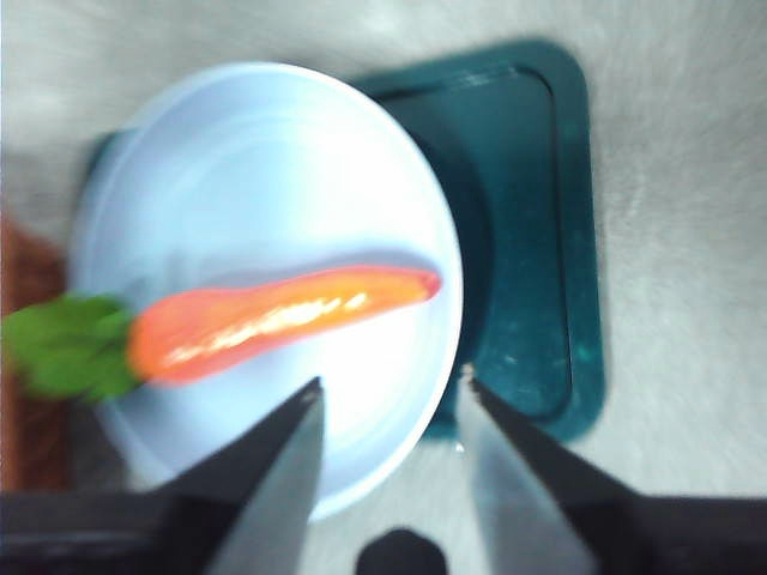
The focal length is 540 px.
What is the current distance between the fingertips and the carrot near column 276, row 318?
11.3 cm.

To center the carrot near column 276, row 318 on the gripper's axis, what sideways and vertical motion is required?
Left 4.9 cm, down 2.1 cm.

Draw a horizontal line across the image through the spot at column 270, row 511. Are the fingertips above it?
Yes.

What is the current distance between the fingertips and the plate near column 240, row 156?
17.6 cm.

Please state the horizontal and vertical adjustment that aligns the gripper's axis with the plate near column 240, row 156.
Left 7.3 cm, up 3.7 cm.

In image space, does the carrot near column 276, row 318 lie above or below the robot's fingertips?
Above.

